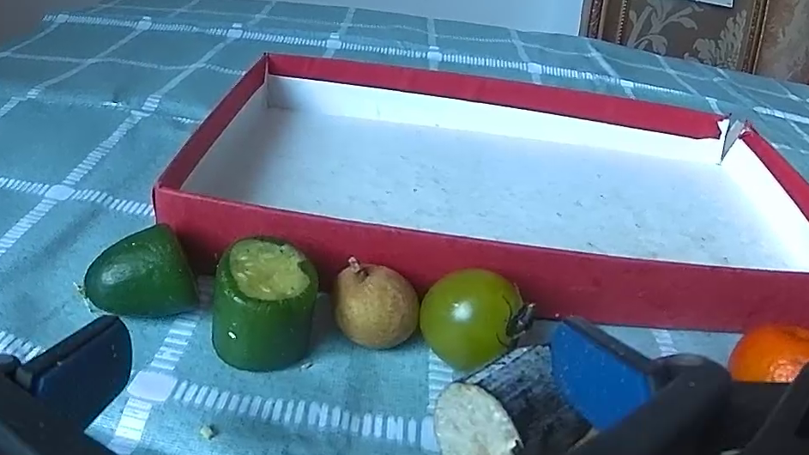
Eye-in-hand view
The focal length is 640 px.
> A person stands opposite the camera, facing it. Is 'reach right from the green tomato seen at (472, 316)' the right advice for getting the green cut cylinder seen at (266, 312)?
yes
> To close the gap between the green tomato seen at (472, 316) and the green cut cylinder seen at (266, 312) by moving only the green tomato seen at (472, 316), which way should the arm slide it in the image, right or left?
left
